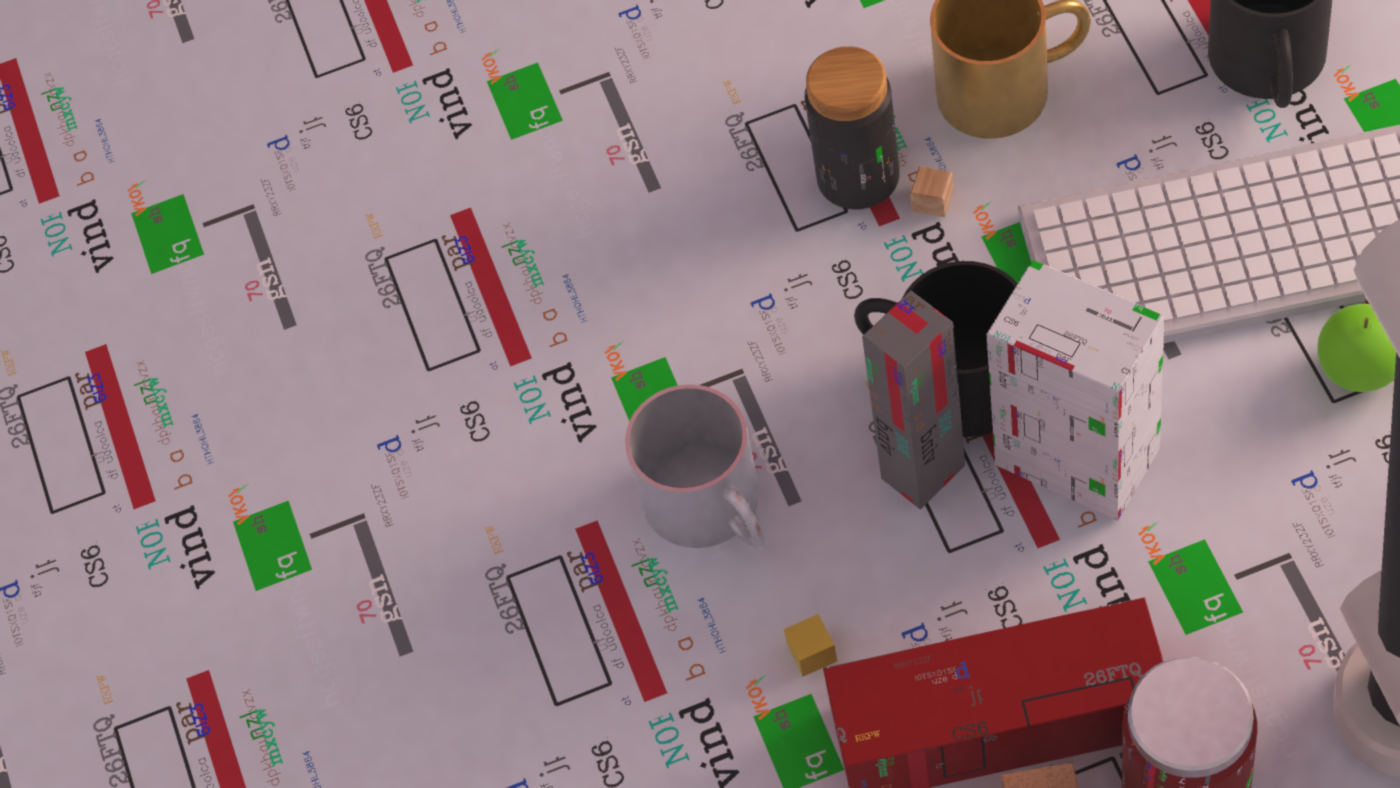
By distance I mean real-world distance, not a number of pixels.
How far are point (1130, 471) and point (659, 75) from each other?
19.78 inches

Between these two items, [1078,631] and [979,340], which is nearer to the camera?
[1078,631]

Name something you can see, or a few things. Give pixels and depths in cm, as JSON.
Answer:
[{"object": "mug", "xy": [695, 468], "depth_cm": 208.9}, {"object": "keyboard", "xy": [1229, 233], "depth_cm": 211.9}]

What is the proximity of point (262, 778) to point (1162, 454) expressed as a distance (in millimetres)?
647

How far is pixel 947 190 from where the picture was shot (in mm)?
2160

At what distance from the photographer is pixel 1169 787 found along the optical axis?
5.983 ft

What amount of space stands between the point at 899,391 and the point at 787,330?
0.749 feet

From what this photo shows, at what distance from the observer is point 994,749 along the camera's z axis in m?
1.921

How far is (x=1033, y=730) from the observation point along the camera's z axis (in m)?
1.907

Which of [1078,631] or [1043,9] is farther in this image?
[1043,9]

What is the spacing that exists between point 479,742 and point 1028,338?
45.6 centimetres

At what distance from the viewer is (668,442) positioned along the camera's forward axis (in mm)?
2085

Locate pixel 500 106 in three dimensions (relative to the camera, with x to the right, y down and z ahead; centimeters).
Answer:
(-15.0, -21.6, 226.9)

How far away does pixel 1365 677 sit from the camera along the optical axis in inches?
75.63

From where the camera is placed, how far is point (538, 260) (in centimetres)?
219.5

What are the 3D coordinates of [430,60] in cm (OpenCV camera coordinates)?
(-20.6, -25.4, 229.8)

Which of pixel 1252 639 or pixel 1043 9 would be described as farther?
pixel 1043 9

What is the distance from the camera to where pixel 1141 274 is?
2.110 meters
